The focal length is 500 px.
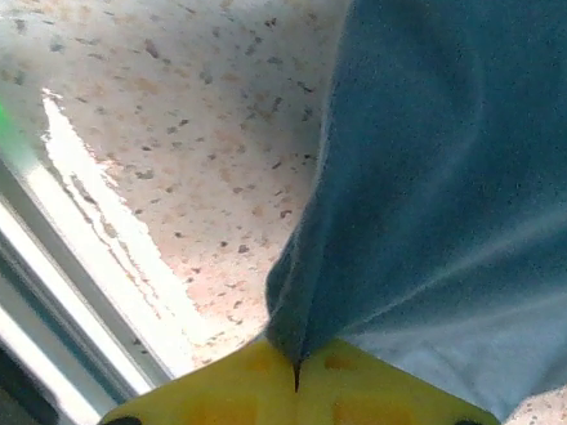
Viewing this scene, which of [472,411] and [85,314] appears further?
[85,314]

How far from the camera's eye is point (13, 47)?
0.395 feet

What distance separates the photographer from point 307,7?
5.05 inches

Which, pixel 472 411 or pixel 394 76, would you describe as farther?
pixel 394 76

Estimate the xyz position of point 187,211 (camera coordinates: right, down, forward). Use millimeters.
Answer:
(-28, 0, 150)

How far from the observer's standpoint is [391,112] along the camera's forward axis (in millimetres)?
130

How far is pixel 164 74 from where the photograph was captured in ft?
0.43

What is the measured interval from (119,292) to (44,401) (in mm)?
51

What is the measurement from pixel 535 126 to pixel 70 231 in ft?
0.47

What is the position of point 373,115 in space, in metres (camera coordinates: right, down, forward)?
(0.023, -0.025, 0.129)

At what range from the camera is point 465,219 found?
14.7 centimetres

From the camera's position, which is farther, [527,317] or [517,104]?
[527,317]

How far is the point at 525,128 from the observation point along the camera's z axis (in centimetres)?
15.1

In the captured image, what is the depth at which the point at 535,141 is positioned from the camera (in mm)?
152

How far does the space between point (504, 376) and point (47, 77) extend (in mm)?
201

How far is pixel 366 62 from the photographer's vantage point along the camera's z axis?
12.7 centimetres

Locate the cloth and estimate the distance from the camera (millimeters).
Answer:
(509,130), 149 millimeters

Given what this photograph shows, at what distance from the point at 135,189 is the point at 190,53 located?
42 mm
